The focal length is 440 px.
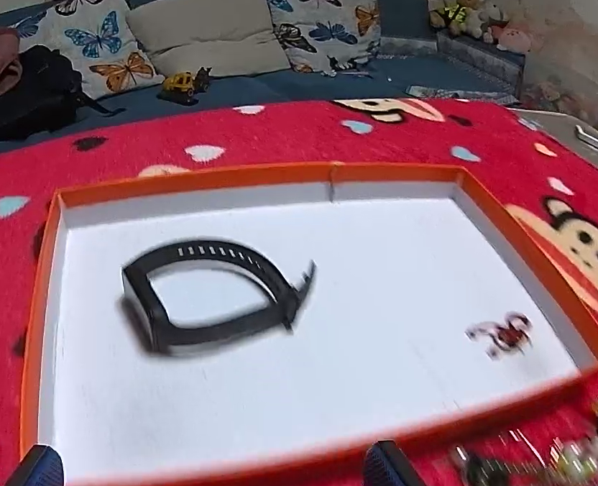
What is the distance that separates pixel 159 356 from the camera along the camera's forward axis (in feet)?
0.644

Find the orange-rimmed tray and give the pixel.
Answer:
(543,251)

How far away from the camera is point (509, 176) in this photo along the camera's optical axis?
41.3 cm

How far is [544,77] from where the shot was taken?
1.658 m

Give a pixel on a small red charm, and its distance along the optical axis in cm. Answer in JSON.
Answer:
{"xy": [503, 334], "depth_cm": 24.3}

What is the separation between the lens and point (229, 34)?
64.41 inches

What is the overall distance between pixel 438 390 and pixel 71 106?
4.211 feet

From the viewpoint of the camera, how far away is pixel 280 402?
18.7 centimetres

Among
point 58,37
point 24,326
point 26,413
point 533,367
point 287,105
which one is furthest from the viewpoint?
point 58,37

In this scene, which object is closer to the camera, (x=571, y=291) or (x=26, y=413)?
(x=26, y=413)

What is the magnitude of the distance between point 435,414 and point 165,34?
168.9 centimetres

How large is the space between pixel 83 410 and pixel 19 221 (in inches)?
7.02

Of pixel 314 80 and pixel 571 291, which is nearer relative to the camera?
pixel 571 291

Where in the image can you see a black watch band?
(212,295)

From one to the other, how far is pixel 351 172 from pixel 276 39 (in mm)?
1648

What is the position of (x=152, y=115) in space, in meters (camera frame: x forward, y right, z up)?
(1.251, -0.421, 0.400)

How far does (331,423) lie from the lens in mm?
183

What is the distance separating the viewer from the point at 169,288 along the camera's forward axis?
23.1cm

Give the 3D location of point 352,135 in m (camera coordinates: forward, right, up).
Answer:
(0.424, 0.054, 0.106)

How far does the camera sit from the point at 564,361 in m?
0.234
